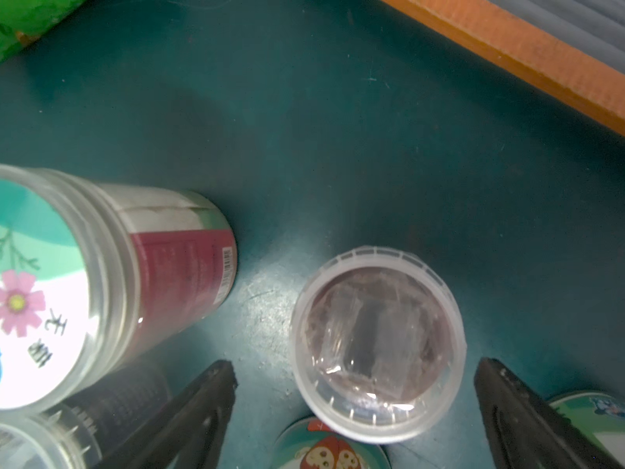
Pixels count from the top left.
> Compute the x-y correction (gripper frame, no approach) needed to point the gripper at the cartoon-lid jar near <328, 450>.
Left 13 millimeters and down 77 millimeters.
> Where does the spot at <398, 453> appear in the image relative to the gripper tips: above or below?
Below.
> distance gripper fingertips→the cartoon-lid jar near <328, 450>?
79 millimeters.
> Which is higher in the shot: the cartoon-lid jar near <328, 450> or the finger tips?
The finger tips.
